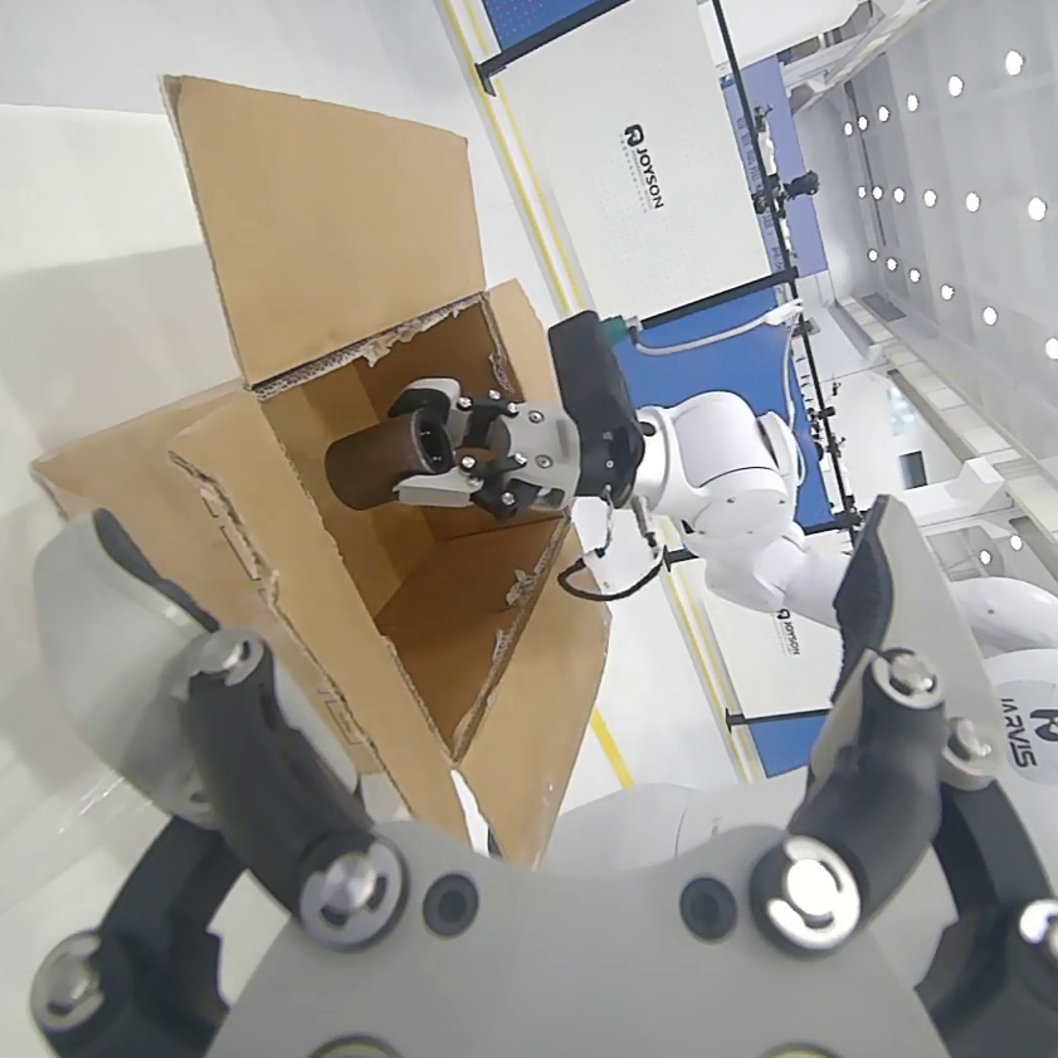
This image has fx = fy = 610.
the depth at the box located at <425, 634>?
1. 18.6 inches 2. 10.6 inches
1
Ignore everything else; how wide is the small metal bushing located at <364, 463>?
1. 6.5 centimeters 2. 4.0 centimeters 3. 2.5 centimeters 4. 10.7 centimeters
2
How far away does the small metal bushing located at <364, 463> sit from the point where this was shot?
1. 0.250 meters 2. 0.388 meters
2
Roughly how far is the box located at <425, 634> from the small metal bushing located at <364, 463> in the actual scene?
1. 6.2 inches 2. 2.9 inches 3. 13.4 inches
1
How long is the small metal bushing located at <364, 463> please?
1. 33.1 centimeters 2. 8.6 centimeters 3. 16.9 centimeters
2
